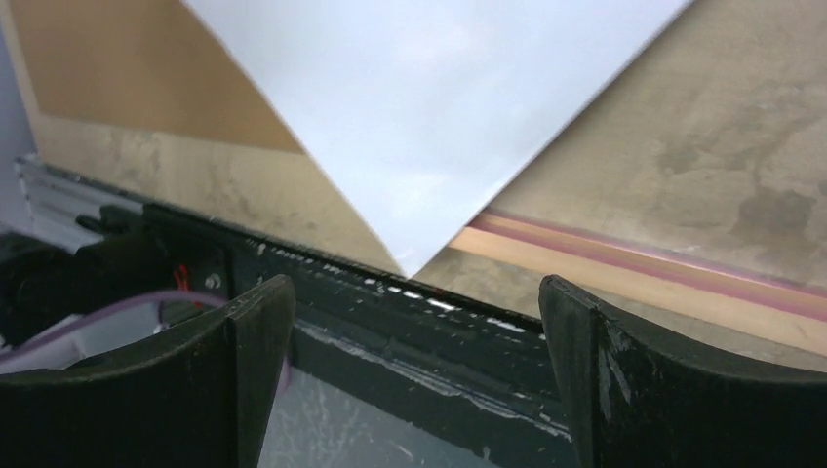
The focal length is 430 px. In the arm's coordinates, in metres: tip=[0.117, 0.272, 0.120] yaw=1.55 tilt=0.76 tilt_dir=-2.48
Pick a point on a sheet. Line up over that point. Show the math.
Sheet: at (423, 92)
Where the gripper would land: (514, 216)
Offset right in the image ≈ -0.055 m
Offset up in the image ≈ 0.065 m
Image right, in the arm's axes = (cos(yaw), sin(yaw)) = (cos(1.55), sin(1.55)) = (0.021, 1.000)
Image up, in the arm's axes = (-sin(yaw), cos(yaw)) = (-1.000, 0.021)
Move = offset right * image right + offset up * image up = -0.055 * (0.021, 1.000) + 0.065 * (-1.000, 0.021) = (-0.066, -0.054) m
Target = tip + move = (0.117, 0.272) + (-0.066, -0.054) = (0.051, 0.218) m
Length of the move = sqrt((-0.066)^2 + (-0.054)^2) = 0.085 m
Lined up before the move (within 0.02 m)? 0.085 >= 0.02, so no
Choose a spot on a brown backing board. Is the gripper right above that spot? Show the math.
Brown backing board: at (130, 67)
Where the gripper would land: (514, 216)
Offset right in the image ≈ -0.350 m
Offset up in the image ≈ 0.088 m
Image right, in the arm's axes = (cos(yaw), sin(yaw)) = (cos(1.55), sin(1.55)) = (0.021, 1.000)
Image up, in the arm's axes = (-sin(yaw), cos(yaw)) = (-1.000, 0.021)
Move = offset right * image right + offset up * image up = -0.350 * (0.021, 1.000) + 0.088 * (-1.000, 0.021) = (-0.095, -0.348) m
Target = tip + move = (0.117, 0.272) + (-0.095, -0.348) = (0.022, -0.076) m
Length of the move = sqrt((-0.095)^2 + (-0.348)^2) = 0.361 m
Lined up (within 0.02 m)? 0.361 >= 0.02, so no
